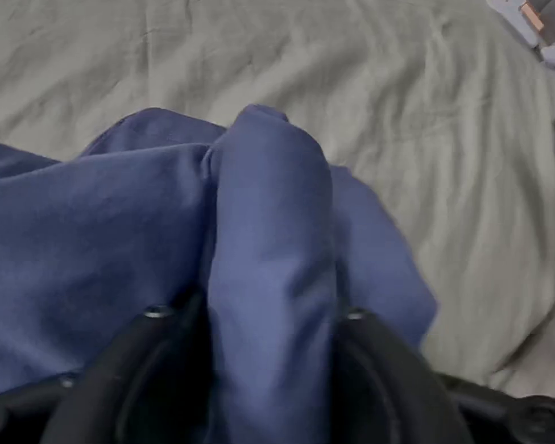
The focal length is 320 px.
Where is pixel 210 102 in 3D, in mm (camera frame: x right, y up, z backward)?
(-39, 69, -177)

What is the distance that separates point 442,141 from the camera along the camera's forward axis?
0.244 meters

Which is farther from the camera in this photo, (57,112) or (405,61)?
(405,61)

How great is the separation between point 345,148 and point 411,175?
0.188ft

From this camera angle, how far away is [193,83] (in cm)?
17.6

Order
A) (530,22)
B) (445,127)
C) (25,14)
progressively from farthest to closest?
1. (530,22)
2. (445,127)
3. (25,14)

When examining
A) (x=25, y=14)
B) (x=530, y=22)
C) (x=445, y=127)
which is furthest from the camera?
(x=530, y=22)

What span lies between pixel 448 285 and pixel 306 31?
0.716 feet

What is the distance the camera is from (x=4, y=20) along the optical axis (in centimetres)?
13.5

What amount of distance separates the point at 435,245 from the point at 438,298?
0.122ft

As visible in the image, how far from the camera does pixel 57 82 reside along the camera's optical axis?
14.5 centimetres

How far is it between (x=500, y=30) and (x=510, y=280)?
0.411 meters

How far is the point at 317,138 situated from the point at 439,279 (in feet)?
0.425

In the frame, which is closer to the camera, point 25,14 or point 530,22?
point 25,14

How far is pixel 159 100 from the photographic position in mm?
166

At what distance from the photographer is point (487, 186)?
0.254 m

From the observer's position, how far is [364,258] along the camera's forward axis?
14.8 centimetres

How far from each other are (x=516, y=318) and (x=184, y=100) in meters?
0.317

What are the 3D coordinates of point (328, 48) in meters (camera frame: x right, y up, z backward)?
(0.042, 0.133, -0.224)

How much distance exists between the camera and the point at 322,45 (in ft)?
0.729

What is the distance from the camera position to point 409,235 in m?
0.207

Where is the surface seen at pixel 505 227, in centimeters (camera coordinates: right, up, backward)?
(20.7, -1.5, -25.2)

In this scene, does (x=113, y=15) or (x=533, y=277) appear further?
(x=533, y=277)
